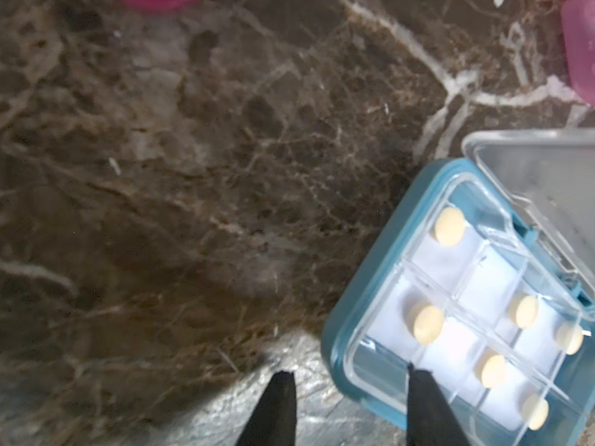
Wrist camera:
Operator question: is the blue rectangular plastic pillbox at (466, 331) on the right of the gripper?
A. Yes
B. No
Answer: A
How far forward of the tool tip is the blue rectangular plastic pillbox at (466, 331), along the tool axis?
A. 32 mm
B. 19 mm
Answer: A
